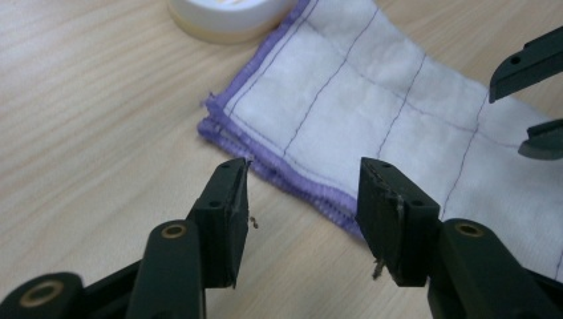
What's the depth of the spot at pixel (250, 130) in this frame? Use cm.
Around 15.2 centimeters.

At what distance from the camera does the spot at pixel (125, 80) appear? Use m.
Around 0.155 meters.

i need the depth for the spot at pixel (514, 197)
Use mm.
Around 167 millimeters.

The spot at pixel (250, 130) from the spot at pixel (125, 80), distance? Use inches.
Around 2.9 inches.

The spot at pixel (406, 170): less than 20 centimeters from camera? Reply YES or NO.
YES.

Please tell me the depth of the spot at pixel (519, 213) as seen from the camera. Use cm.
Around 16.3 centimeters.

